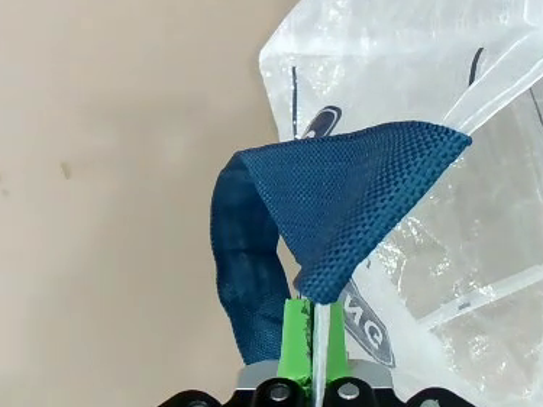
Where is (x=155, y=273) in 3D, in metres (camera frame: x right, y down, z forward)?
(-0.086, 0.050, 0.375)

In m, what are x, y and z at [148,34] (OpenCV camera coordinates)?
(-0.092, -0.123, 0.364)

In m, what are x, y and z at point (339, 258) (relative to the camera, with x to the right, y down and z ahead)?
(0.014, 0.012, 0.109)

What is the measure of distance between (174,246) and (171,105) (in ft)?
0.334

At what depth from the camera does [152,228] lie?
0.373m

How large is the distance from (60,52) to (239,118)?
14.7 cm

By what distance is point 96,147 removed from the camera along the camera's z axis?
1.208 feet

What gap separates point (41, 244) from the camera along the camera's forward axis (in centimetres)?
37.1

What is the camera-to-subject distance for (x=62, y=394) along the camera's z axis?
37.9cm

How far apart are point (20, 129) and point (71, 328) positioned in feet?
0.506

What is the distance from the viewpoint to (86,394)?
0.379 metres

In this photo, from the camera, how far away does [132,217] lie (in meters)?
0.372

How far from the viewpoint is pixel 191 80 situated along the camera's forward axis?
1.204 feet

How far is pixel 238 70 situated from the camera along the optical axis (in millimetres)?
367

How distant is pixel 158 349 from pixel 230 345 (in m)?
0.056

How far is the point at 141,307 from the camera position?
0.377 meters

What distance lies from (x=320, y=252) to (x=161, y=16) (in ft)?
0.995

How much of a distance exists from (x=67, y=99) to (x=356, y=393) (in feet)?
1.089
